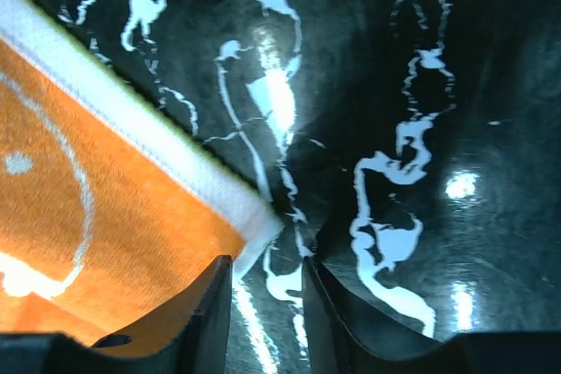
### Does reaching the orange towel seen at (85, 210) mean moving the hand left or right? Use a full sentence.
With respect to the fingers, the orange towel seen at (85, 210) is located on the left.

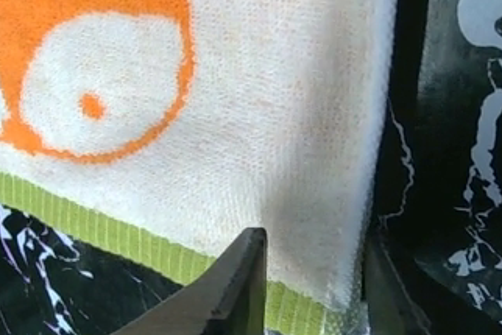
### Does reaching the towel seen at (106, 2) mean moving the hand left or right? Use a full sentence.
With respect to the fingers, the towel seen at (106, 2) is located on the left.

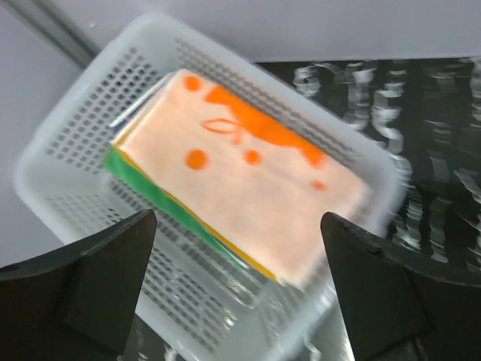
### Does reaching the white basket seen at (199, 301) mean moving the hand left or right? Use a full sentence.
With respect to the fingers, the white basket seen at (199, 301) is located on the left.

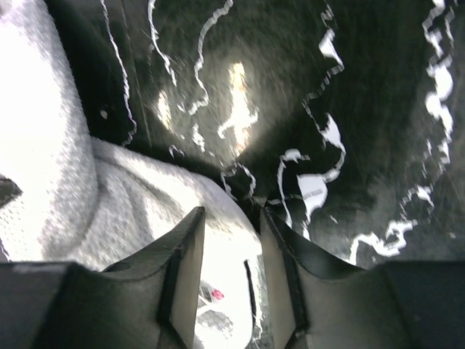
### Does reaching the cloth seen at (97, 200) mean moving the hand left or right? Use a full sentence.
With respect to the fingers, the cloth seen at (97, 200) is located on the left.

